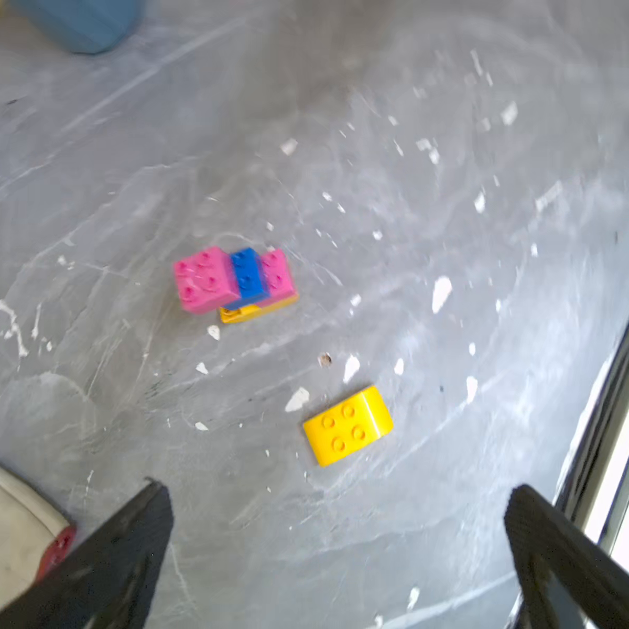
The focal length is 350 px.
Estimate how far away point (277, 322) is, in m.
0.29
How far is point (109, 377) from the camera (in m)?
0.30
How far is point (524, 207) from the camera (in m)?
0.28
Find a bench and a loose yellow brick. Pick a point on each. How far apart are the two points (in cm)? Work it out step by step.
Bench: at (453, 260), depth ≈ 28.3 cm
Loose yellow brick: at (348, 425), depth ≈ 25.5 cm
Gap in the image plane ≈ 14.4 cm
Depth gap = 28.3 − 25.5 = 2.8 cm
Total distance = √(gap in the image plane² + depth gap²) = √(14.4² + 2.8²) = 14.7 cm
